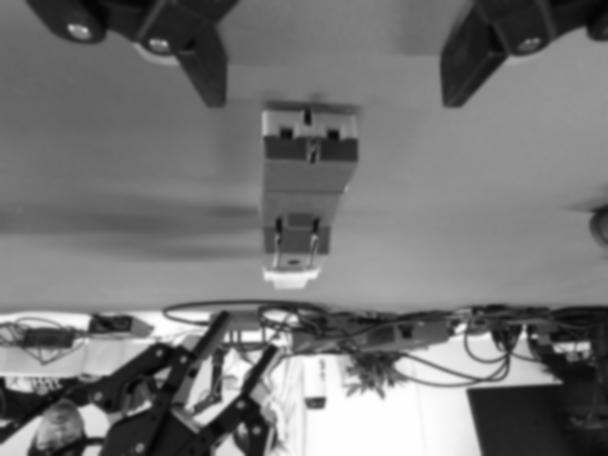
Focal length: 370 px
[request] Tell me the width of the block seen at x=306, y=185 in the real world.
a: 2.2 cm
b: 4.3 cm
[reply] b
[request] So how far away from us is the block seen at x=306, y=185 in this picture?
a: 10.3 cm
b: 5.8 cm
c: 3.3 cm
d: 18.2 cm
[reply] d
